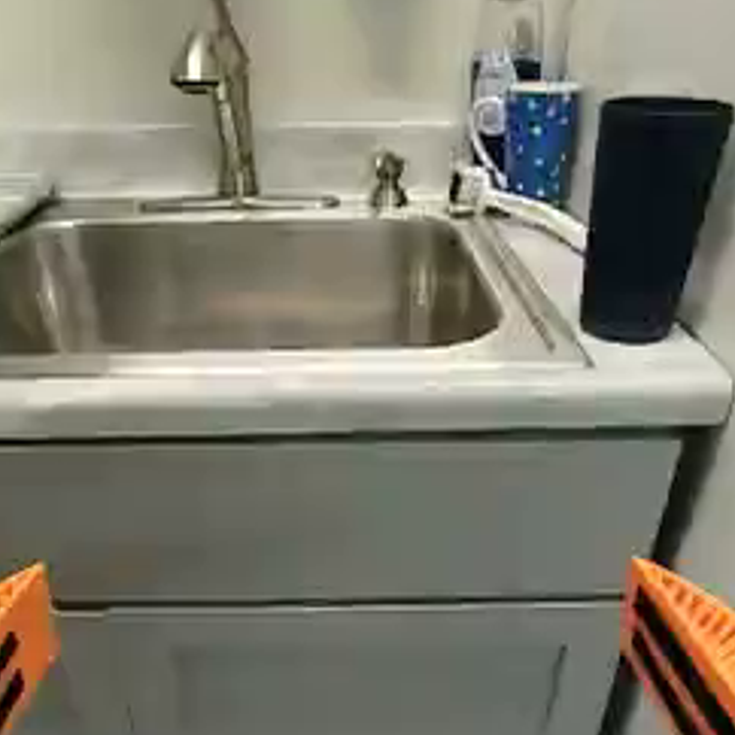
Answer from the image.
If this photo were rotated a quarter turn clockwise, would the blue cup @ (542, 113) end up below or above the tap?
Below
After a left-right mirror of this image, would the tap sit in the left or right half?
Right
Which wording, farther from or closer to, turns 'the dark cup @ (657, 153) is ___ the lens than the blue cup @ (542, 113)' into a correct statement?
Closer to
